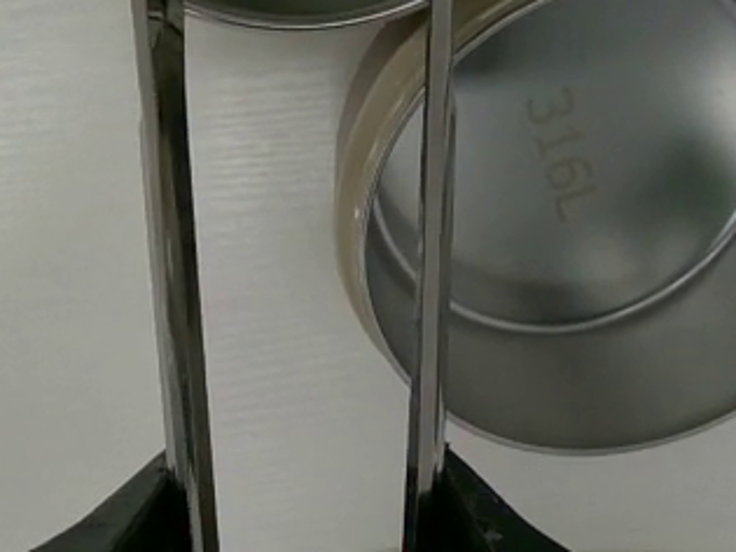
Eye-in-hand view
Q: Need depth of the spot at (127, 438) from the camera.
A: approximately 27.1cm
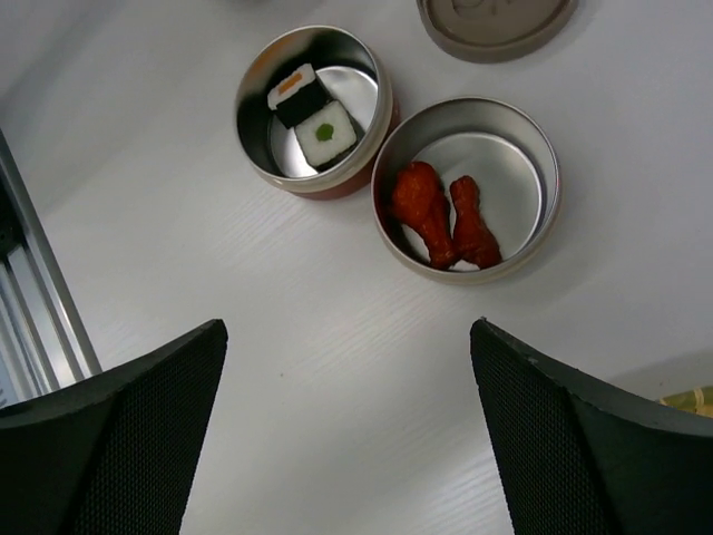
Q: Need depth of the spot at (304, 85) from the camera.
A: approximately 30.0cm
